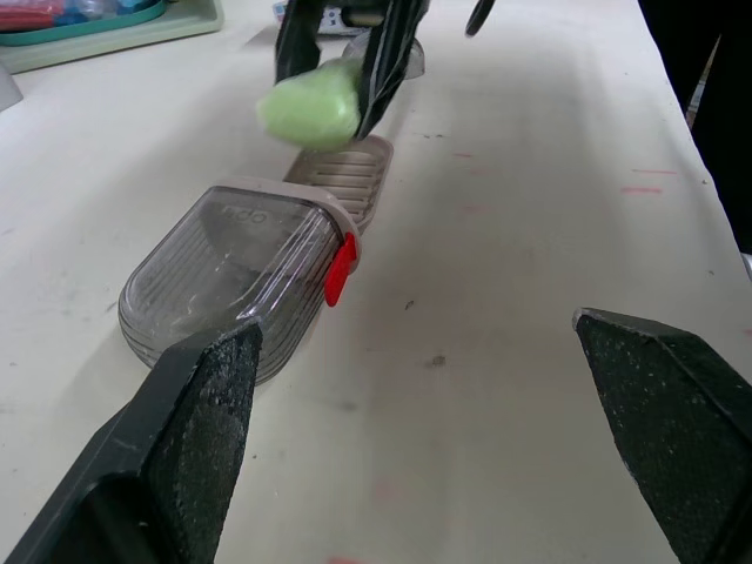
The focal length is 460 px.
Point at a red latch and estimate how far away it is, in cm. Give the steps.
Location: (337, 268)
Edges: (325, 302), (353, 237)
Apparent size = √((353 − 325)² + (302 − 237)²) = 71 px
True size ≈ 3.0 cm
Depth = focal length × true size ÷ apparent size = 460 × 3.0 ÷ 71 = 19.4 cm
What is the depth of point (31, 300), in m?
0.225
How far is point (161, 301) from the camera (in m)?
0.160
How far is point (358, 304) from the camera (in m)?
0.197
